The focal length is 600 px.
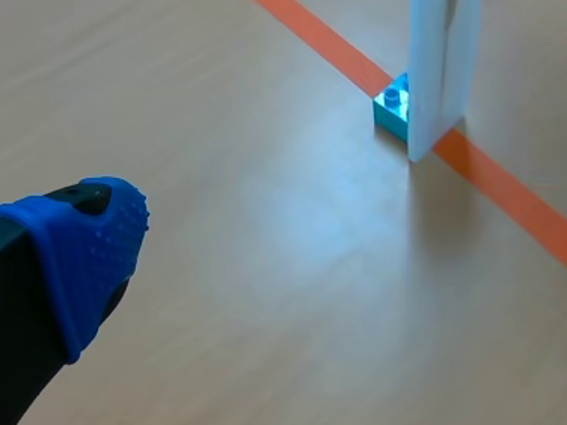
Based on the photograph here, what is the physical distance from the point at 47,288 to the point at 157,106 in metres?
0.279

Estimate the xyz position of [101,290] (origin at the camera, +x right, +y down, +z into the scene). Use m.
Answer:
(-0.030, 0.013, 0.102)

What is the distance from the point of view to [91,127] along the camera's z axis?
35.7 centimetres

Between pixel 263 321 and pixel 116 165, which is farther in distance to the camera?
pixel 116 165

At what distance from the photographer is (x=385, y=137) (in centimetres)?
32.5

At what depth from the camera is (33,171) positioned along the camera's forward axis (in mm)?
350

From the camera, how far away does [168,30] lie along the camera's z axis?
0.381 metres

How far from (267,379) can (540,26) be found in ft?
0.841

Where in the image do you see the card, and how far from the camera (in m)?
[450, 8], 0.247 m

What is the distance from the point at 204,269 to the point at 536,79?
21.3 centimetres

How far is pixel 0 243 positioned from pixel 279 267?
0.225m

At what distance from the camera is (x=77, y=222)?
3.66 inches

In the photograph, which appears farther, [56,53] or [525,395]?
[56,53]

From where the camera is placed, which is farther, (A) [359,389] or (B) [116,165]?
(B) [116,165]

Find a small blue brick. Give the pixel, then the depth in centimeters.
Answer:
(392, 110), 31.0 centimeters

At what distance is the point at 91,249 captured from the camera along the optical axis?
0.097 meters

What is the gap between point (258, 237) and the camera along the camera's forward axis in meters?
0.311

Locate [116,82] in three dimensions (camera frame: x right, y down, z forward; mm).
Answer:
(-102, -81, 369)

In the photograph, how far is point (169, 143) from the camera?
1.127 feet
